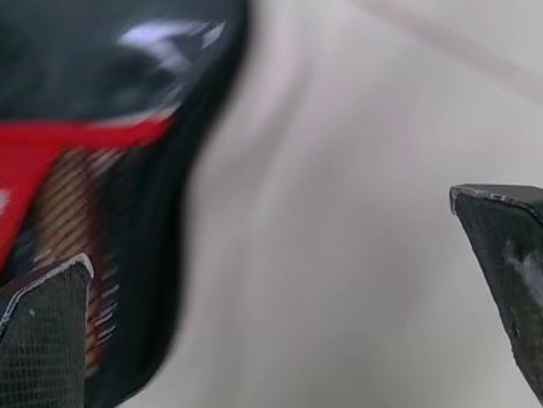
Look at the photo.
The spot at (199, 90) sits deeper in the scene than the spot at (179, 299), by 4 centimeters.
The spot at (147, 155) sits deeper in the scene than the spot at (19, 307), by 16 centimeters.
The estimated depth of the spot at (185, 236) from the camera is 22 centimeters.
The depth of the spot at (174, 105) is 24 centimeters.
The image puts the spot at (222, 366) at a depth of 20 centimeters.
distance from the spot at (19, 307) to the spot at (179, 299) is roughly 14 centimeters
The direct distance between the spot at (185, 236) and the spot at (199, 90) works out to 7 centimeters.
